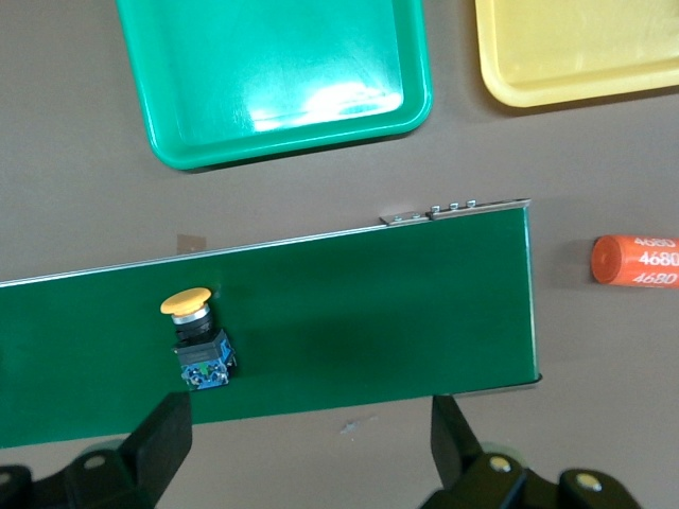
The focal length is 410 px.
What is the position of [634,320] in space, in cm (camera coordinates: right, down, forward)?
(29.3, 6.4, 40.6)

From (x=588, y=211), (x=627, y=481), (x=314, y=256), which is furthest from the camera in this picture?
(x=627, y=481)

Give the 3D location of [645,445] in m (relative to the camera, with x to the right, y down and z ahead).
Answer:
(0.321, 0.201, 0.431)

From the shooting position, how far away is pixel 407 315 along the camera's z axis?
34.0 centimetres

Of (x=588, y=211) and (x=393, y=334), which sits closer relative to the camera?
(x=393, y=334)

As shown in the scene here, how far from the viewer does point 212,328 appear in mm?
341

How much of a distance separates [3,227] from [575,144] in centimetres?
56.0

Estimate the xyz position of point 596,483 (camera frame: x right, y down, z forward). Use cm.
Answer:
(5.9, 5.2, 9.4)

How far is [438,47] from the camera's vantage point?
36.3 cm

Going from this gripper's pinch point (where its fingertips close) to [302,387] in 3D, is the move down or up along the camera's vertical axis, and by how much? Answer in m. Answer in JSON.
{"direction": "down", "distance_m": 0.053}

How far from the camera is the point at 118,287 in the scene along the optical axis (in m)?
0.341

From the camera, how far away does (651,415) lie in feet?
1.392

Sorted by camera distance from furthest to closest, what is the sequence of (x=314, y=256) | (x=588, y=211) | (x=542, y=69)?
(x=588, y=211), (x=542, y=69), (x=314, y=256)

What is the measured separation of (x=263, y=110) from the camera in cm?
37.8

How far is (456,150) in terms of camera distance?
1.246 feet

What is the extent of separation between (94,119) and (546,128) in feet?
1.384

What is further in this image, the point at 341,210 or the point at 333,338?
the point at 341,210

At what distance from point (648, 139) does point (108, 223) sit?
1.700ft

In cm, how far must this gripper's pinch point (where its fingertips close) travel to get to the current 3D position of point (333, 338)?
18.0

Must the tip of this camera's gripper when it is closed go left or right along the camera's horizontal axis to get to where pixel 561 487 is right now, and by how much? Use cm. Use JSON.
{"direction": "right", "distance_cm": 6.3}

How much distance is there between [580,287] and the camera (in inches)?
15.82

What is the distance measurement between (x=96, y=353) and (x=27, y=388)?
74mm

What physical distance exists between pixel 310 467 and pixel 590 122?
1.466 feet

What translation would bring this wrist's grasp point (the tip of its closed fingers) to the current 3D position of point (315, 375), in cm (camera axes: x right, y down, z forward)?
(-1.2, 4.2, 18.6)

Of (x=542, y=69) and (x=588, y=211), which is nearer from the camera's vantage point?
(x=542, y=69)

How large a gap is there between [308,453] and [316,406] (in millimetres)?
126

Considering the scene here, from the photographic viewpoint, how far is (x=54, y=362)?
13.98 inches
